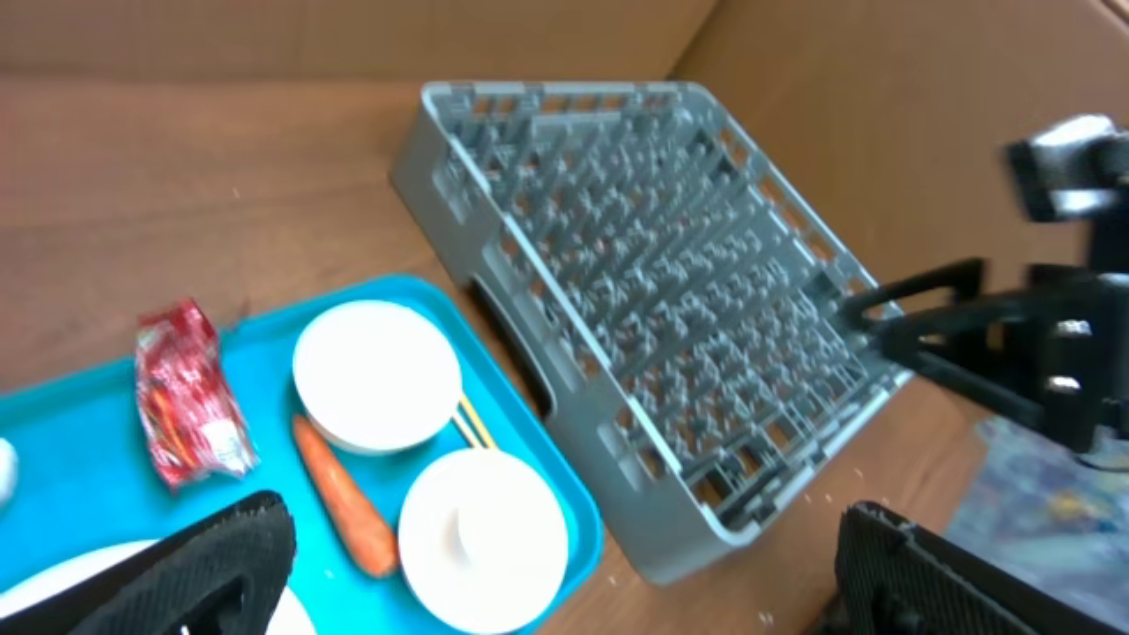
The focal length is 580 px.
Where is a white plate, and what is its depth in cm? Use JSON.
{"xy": [378, 376], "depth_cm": 42.7}
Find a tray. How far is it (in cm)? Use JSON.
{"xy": [92, 501], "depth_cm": 33.9}
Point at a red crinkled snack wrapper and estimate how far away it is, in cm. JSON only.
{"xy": [194, 422], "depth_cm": 38.0}
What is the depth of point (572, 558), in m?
0.46
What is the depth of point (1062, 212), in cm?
25.9
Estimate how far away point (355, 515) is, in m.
0.38
